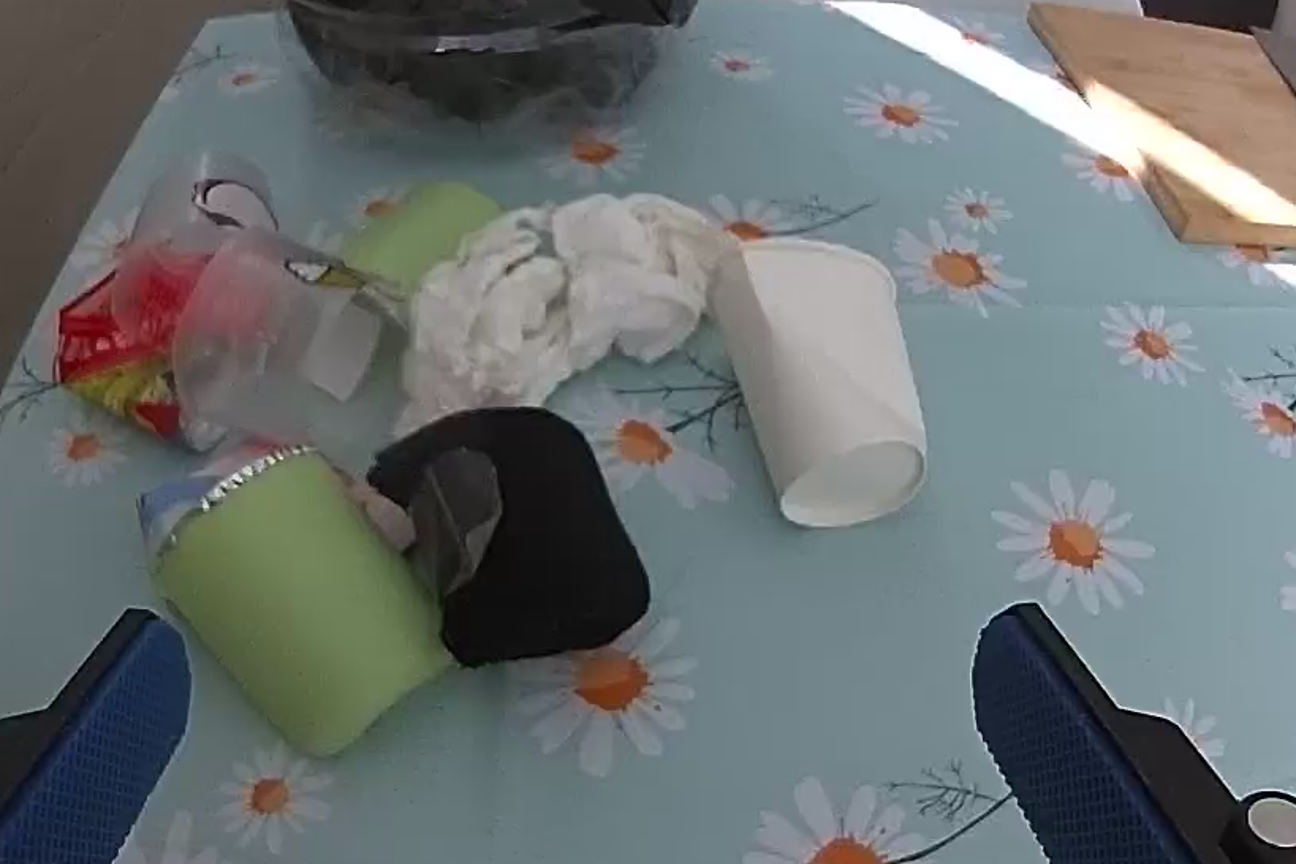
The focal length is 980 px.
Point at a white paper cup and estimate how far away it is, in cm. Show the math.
Pixel: (804, 310)
Opposite edges: (791, 238), (850, 525)
Size in pixels = √((850 − 791)² + (525 − 238)²) = 293 px
True size ≈ 10.6 cm
Depth = focal length × true size / size in pixels = 980 × 10.6 / 293 = 35.5 cm
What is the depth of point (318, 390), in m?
0.389
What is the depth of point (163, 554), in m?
0.283
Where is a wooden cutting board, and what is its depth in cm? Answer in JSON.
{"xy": [1235, 152], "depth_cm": 48.6}
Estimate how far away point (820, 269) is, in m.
0.343
